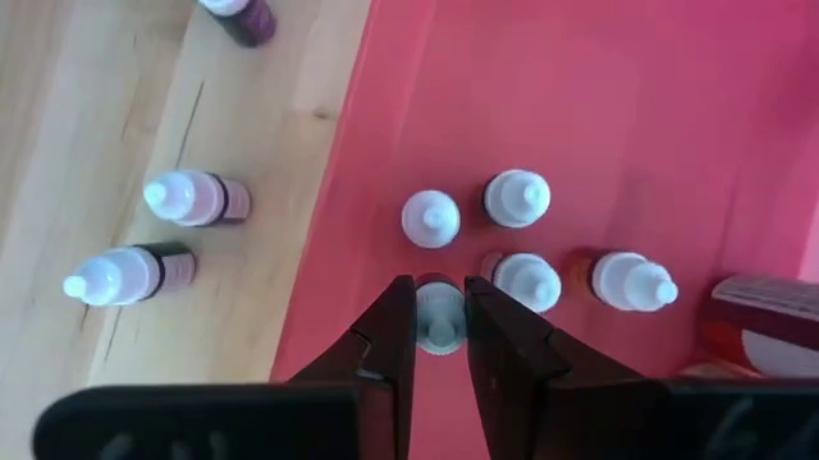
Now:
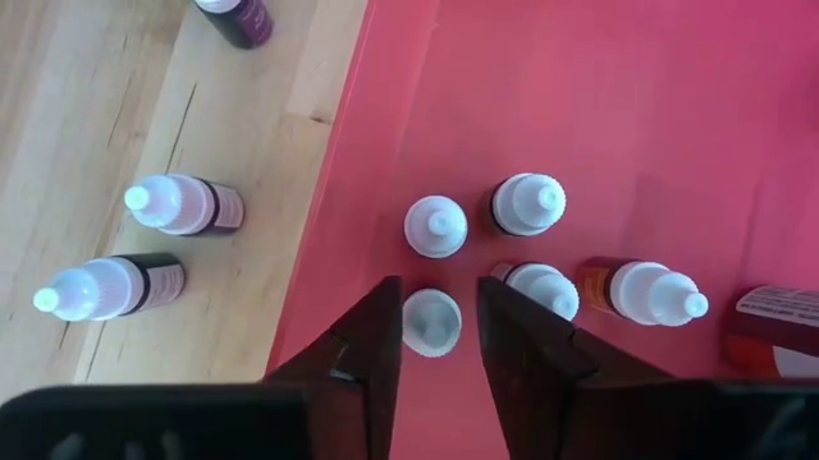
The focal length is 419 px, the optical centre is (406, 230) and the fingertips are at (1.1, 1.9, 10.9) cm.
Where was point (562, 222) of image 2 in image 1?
[548, 216]
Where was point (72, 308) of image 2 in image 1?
[98, 294]
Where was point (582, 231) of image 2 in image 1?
[568, 223]
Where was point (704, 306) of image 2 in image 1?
[674, 293]
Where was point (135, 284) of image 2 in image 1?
[152, 272]
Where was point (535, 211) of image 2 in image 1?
[522, 206]
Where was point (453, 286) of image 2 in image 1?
[447, 274]
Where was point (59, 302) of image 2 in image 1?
[86, 288]
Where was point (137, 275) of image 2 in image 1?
[154, 263]
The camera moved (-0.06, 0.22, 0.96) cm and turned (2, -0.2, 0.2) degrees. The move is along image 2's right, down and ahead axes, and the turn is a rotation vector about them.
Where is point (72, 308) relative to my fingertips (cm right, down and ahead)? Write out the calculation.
Match in image 1: (98, 294)
Lens distortion: small
Corrected for the turn = (98, 294) rotated by (-2, 0.2, -0.2) degrees = (99, 310)
Shift in x = 99 − 72 = 27 px
Pixels from centre = 99 − 406 = -307 px
Depth = (focal length × move right − pixels from centre × move ahead) / shift = (419 × (-0.06) − (-307) × 0.96) / 27 = (-25.14 − (-294.72)) / 27 = 269.58 / 27 = 10.0 cm
Right of the camera = (x − centre x) × depth / focal length = (72 − 406) × 10.0 / 419 = -8.0 cm
Down from the camera = (y − centre y) × depth / focal length = (308 − 230) × 10.0 / 419 = 1.9 cm
From the fingertips = (right, down, depth) − fingertips = (-8.0, 1.9, 10.0) − (1.1, 1.9, 10.9) = (-9.1, 0.0, -0.9) cm
If I closed now, would that point be between the fingertips? no
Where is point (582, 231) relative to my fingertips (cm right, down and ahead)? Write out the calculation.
Match in image 1: (568, 223)
Lens distortion: small, but there's too little parallax to triangulate reliably
Depth by eye ≈ 15.1 cm
Right of the camera = (x − centre x) × depth / focal length = (582 − 406) × 15.1 / 419 = 6.3 cm
Down from the camera = (y − centre y) × depth / focal length = (231 − 230) × 15.1 / 419 = 0.0 cm
From the fingertips = (right, down, depth) − fingertips = (6.3, 0.0, 15.1) − (1.1, 1.9, 10.9) = (5.2, -1.9, 4.2) cm
If I closed now, would that point be between the fingertips? no
